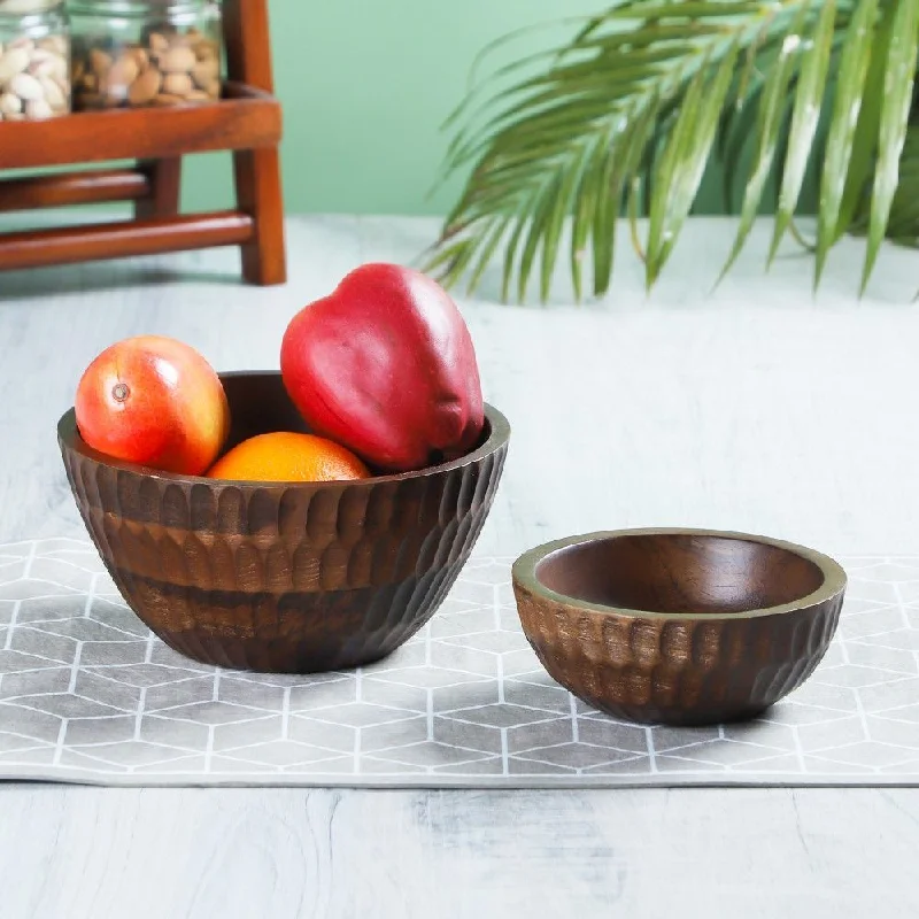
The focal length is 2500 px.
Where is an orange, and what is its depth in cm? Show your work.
Location: (288, 460)
Edge pixels: (217, 461), (362, 462)
Apparent size = sqrt((362 - 217)^2 + (462 - 461)^2) = 145 px
Actual size ≈ 6.7 cm
Distance from the camera = focal length * actual size / apparent size = 2500 * 6.7 / 145 = 115.5 cm
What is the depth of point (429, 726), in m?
1.143
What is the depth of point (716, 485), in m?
1.608
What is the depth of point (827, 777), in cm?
109.6
